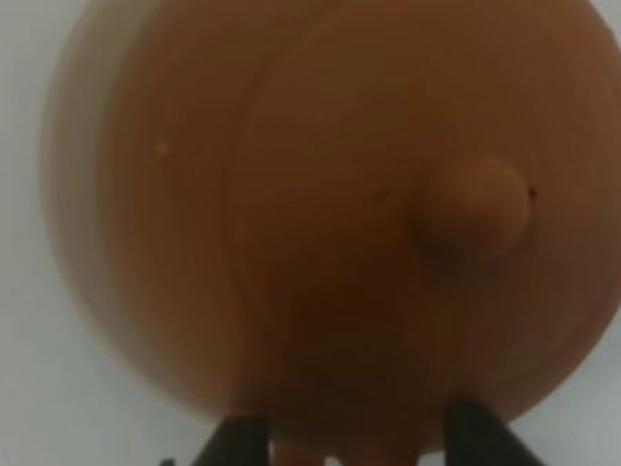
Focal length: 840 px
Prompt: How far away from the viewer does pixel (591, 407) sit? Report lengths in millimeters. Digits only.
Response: 196

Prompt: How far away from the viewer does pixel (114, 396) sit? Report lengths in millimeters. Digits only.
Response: 166

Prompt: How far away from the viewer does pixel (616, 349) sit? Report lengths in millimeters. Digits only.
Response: 196

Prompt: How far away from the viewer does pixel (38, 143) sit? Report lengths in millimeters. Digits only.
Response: 154

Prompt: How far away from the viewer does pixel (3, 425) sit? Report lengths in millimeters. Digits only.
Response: 161

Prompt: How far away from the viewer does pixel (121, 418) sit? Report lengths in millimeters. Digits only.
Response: 167

